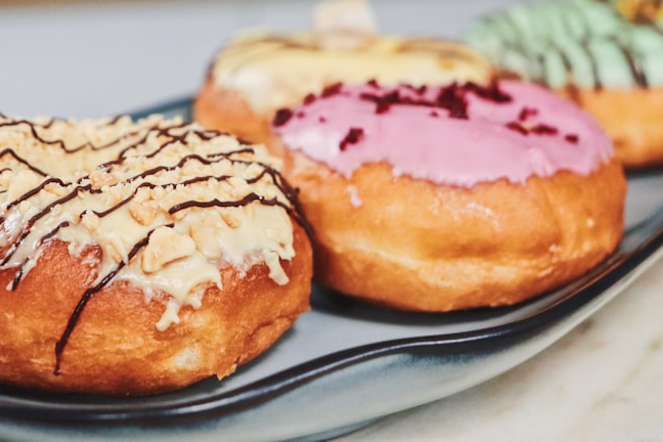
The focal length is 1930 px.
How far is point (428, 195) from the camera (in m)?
0.48
